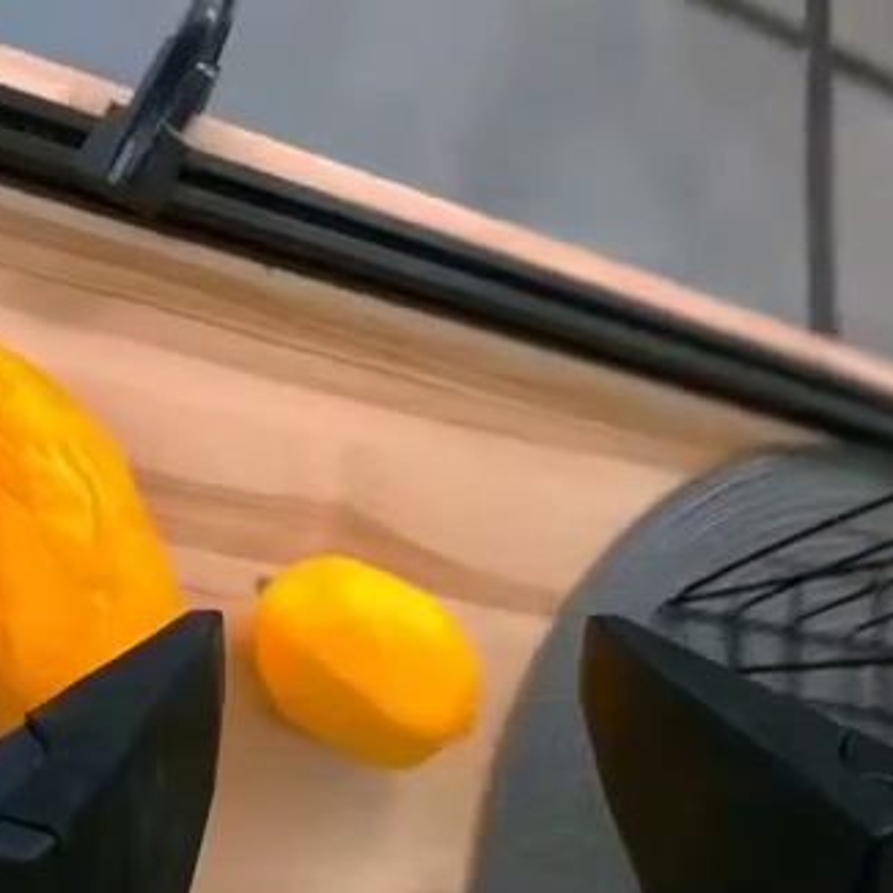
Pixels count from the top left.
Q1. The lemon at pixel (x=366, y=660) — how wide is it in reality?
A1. The lemon at pixel (x=366, y=660) has a width of 6.4 cm.

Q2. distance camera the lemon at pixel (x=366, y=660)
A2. Looking through the camera, the lemon at pixel (x=366, y=660) is about 22.5 cm away.

